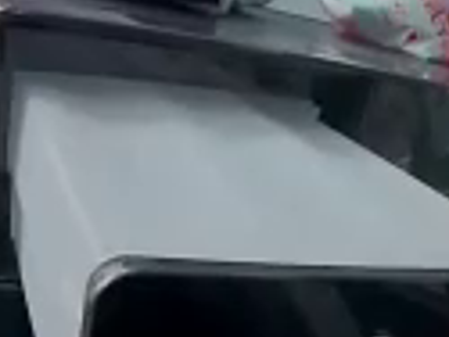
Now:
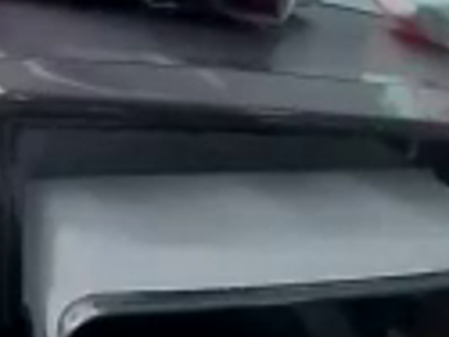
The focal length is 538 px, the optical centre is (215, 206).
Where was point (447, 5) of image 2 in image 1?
[378, 7]
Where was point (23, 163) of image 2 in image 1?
[14, 55]
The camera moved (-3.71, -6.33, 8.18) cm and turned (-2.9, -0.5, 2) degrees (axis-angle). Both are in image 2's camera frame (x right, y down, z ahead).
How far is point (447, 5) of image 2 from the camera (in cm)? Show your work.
Match in image 1: (378, 7)
Lens distortion: too large to triangulate
Estimated depth ≈ 44.4 cm
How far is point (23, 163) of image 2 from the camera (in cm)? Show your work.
Match in image 1: (14, 55)
Lens distortion: too large to triangulate
Estimated depth ≈ 14.5 cm
